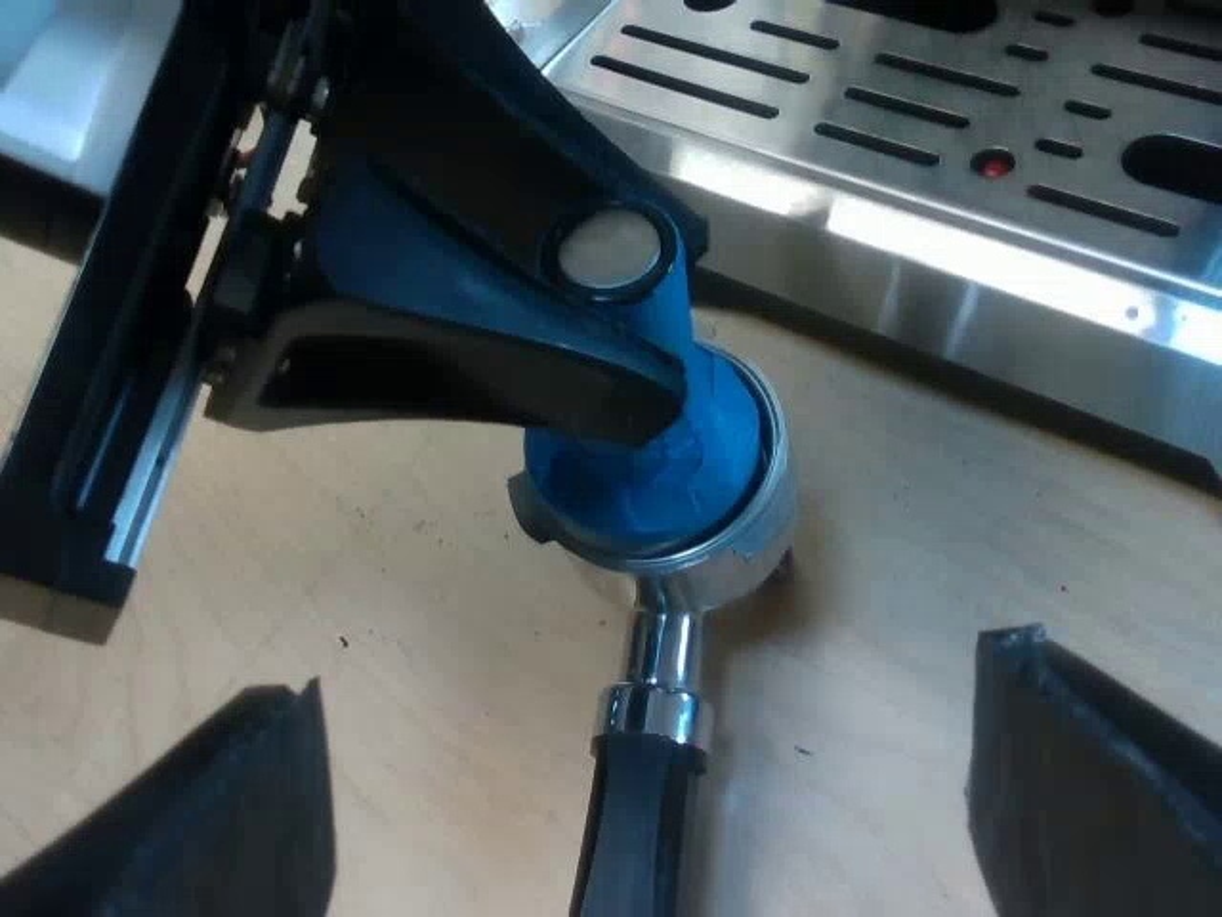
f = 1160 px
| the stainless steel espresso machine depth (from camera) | 29 centimeters |
